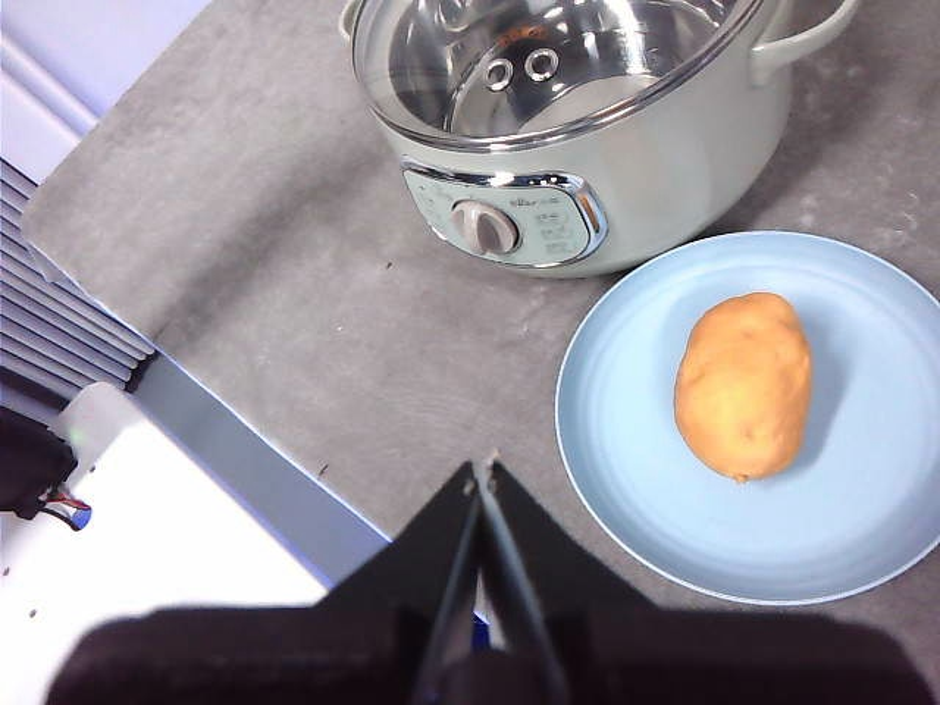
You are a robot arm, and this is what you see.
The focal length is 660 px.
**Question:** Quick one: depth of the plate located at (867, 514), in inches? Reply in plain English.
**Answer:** The z-distance from the camera to the plate located at (867, 514) is 12.3 inches.

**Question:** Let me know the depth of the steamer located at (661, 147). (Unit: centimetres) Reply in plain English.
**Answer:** In camera coordinates, the steamer located at (661, 147) has a depth of 32.4 centimetres.

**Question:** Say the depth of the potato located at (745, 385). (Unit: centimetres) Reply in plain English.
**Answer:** The depth of the potato located at (745, 385) is 30.3 centimetres.

